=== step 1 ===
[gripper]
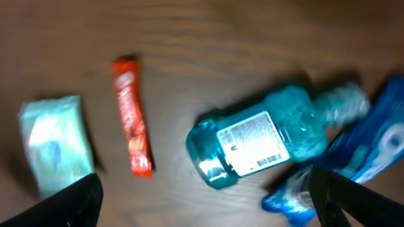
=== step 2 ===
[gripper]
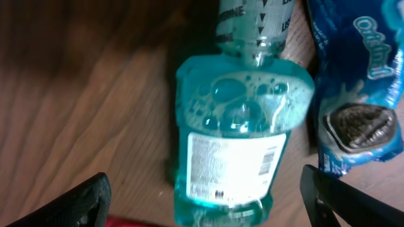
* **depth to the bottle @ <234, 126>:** 4.2in
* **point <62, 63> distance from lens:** 4.9in
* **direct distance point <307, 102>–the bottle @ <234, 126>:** 1.7in
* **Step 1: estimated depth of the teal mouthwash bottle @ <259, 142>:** 7.8in
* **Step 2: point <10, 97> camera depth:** 5.2in
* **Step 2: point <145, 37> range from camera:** 4.7in
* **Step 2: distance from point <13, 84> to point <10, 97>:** 0.4in
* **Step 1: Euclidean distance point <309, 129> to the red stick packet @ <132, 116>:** 7.6in
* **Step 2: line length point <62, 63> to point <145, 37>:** 2.1in
